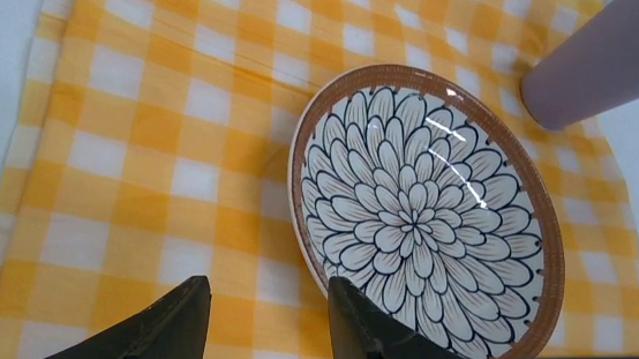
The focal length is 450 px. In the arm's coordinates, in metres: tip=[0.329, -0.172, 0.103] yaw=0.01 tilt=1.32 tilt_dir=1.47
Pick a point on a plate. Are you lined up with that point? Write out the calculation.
Plate: pixel (421, 204)
Spot straight below the gripper: (213, 334)
Gap right in the image ~ 0.136 m
Gap up in the image ~ 0.097 m
Image right, in the arm's axes = (cos(yaw), sin(yaw)) = (cos(0.01), sin(0.01)) = (1.000, 0.010)
Image up, in the arm's axes = (-sin(yaw), cos(yaw)) = (-0.010, 1.000)
Move = gap right * image right + gap up * image up = 0.136 * (1.000, 0.010) + 0.097 * (-0.010, 1.000) = (0.135, 0.098) m
Goal = tip + move = (0.329, -0.172) + (0.135, 0.098) = (0.464, -0.074) m
Length of the move = sqrt(0.135**2 + 0.098**2) = 0.167 m
Lined up (within 0.02 m)? 0.167 >= 0.02, so no
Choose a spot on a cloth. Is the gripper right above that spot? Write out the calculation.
Cloth: pixel (195, 58)
Spot straight below the gripper: (213, 334)
Gap right in the image ~ -0.024 m
Gap up in the image ~ 0.161 m
Image right, in the arm's axes = (cos(yaw), sin(yaw)) = (cos(0.01), sin(0.01)) = (1.000, 0.010)
Image up, in the arm's axes = (-sin(yaw), cos(yaw)) = (-0.010, 1.000)
Move = gap right * image right + gap up * image up = -0.024 * (1.000, 0.010) + 0.161 * (-0.010, 1.000) = (-0.026, 0.161) m
Goal = tip + move = (0.329, -0.172) + (-0.026, 0.161) = (0.303, -0.011) m
Length of the move = sqrt((-0.026)**2 + 0.161**2) = 0.163 m
Lined up (within 0.02 m)? 0.163 >= 0.02, so no
